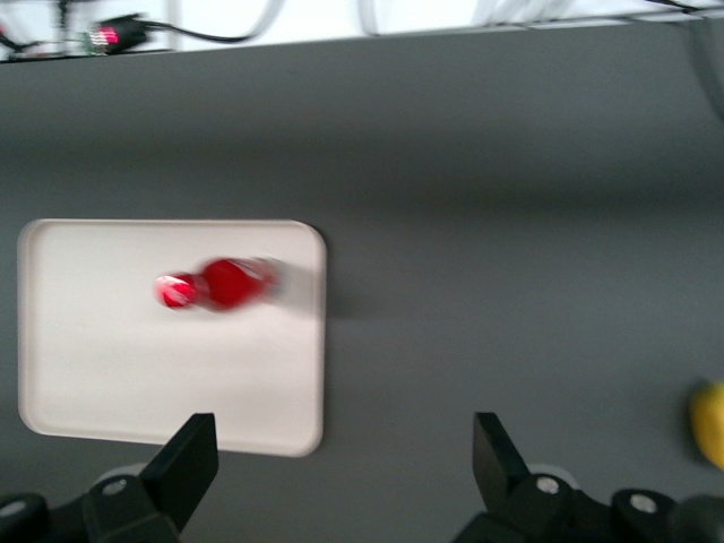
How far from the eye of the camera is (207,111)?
0.496 metres

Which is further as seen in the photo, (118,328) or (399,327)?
(118,328)

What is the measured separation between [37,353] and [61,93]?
31.5 cm

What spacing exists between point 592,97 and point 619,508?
0.474 meters

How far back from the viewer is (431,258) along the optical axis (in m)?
0.478

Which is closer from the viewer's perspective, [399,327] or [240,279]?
[240,279]

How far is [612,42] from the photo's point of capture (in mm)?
454

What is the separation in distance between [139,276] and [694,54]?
651 mm

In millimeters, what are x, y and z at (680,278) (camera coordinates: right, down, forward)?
(330, 7, 455)

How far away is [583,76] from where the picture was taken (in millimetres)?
458

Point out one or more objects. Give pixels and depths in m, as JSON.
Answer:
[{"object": "coke bottle", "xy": [226, 284], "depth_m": 0.376}, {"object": "tray", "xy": [113, 362], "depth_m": 0.518}]

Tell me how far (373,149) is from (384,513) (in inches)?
16.13

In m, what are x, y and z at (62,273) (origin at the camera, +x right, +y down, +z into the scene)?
(-0.367, 0.001, 0.520)

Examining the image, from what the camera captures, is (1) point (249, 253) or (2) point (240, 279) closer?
(2) point (240, 279)

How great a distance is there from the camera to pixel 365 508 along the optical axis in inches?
19.49

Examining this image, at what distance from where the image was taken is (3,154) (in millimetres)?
522

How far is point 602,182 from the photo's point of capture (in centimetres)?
45.9

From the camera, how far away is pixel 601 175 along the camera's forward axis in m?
0.459
